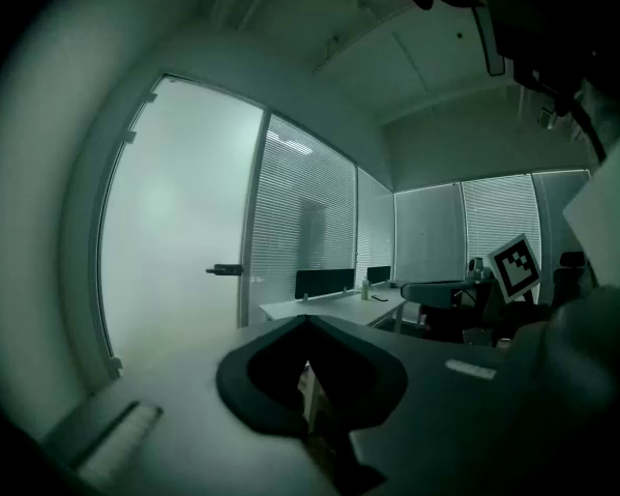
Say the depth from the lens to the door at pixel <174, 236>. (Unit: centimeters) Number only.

70.0

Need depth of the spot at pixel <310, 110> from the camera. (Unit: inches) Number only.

49.4

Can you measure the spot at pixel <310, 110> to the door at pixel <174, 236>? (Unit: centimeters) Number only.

163.6

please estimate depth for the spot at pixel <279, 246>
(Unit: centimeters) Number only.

113.9

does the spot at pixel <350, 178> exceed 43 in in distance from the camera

yep

